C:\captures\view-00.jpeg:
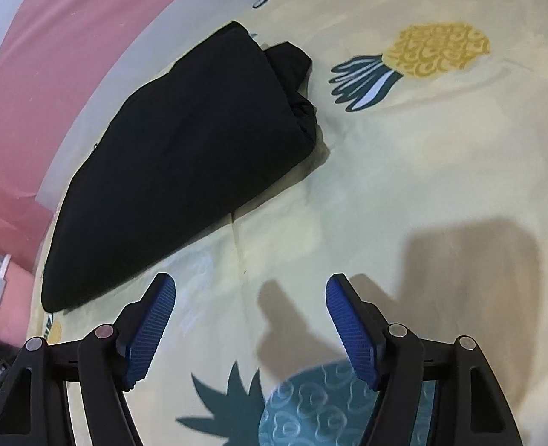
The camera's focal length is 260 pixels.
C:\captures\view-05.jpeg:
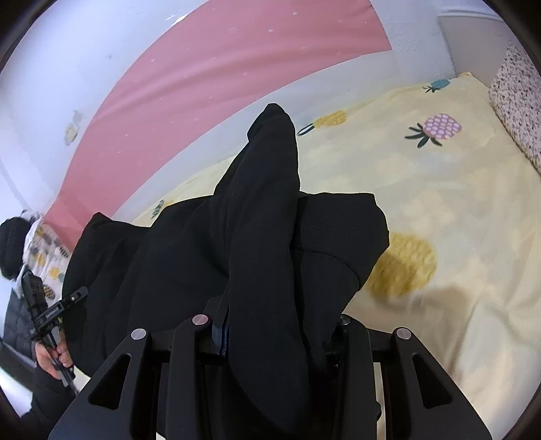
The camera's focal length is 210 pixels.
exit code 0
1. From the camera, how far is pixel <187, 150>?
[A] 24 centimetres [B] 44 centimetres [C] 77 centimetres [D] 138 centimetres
[C]
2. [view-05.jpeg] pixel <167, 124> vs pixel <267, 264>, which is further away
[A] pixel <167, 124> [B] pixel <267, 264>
[A]
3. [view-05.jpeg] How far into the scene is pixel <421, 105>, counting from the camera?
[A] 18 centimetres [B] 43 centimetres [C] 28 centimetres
[B]
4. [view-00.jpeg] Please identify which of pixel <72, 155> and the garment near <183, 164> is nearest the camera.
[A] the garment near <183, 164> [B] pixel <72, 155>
[A]
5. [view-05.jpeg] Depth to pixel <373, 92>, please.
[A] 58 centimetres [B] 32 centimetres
[A]
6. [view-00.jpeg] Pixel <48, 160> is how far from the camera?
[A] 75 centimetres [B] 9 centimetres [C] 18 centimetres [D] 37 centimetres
[A]
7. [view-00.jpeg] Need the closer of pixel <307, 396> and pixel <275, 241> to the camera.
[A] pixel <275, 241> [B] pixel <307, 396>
[B]
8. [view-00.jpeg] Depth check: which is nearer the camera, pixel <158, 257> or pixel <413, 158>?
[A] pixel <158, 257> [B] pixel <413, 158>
[B]
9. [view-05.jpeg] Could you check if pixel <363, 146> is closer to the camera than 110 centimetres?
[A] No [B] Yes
[B]
